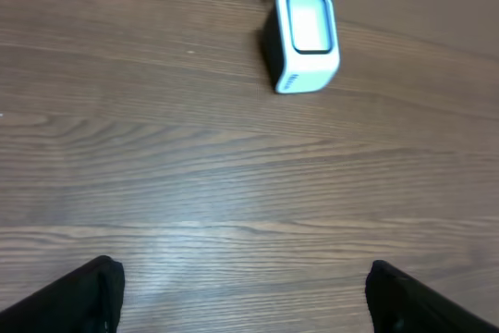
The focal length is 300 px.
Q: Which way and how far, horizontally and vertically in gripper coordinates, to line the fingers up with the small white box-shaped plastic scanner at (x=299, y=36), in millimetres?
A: right 78, up 52
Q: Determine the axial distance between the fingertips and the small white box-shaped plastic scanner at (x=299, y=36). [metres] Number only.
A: 0.369
